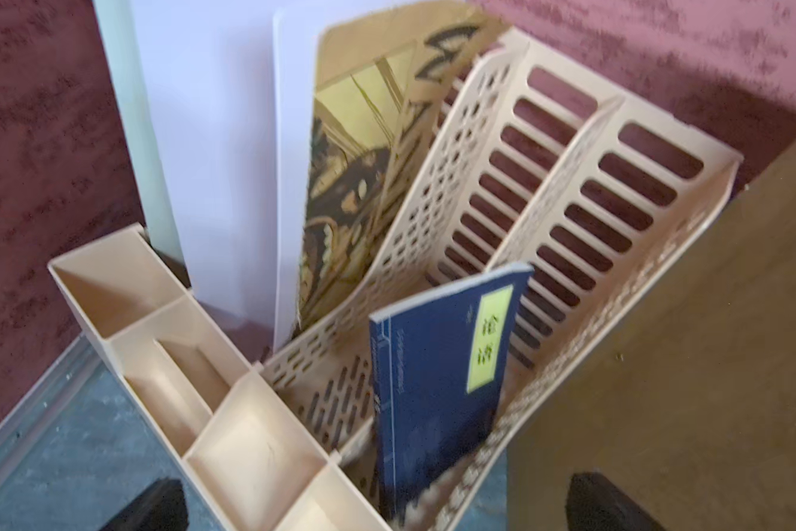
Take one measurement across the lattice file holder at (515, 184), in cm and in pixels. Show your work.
Actual span ≈ 40.9 cm
Opposite edges: (183, 471), (677, 121)
Span in the image = √((677 − 183)² + (471 − 121)²) = 605 px
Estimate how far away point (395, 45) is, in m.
0.24
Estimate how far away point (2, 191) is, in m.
0.28
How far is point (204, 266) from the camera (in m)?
0.29
